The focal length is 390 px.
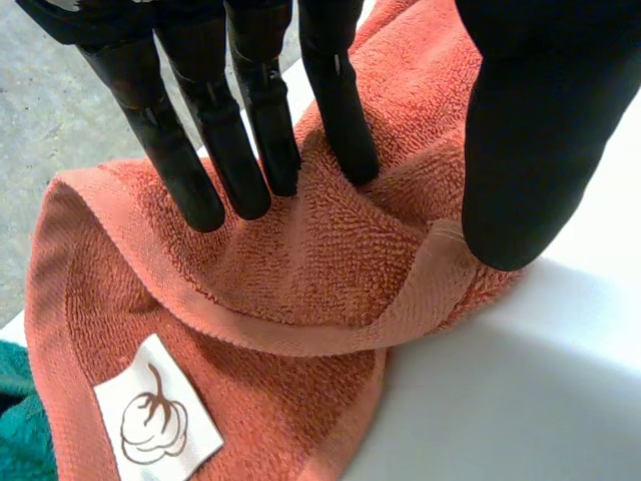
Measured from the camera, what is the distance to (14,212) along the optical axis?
518mm

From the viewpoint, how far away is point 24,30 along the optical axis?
495 millimetres

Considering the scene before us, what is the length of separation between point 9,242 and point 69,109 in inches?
7.68

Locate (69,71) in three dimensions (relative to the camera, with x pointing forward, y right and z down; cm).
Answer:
(52.6, -34.0, -23.3)

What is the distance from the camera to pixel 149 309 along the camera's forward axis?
0.525 feet

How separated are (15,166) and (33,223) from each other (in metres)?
0.08

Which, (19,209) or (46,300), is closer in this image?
(46,300)

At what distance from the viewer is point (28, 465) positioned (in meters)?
0.12

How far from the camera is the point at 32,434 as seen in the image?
12.5 cm

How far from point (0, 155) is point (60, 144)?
6.8 centimetres

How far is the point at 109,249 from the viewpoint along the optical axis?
0.16 m

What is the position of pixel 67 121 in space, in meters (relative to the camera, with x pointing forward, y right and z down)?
(0.534, -0.348, -0.167)

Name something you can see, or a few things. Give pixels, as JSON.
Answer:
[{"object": "white label", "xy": [155, 422]}, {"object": "towel", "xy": [301, 261]}]

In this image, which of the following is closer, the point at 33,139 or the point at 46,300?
the point at 46,300

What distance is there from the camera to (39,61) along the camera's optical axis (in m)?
0.51

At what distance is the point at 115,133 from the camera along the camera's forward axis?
57.2cm

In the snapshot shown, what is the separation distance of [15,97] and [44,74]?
0.05 metres
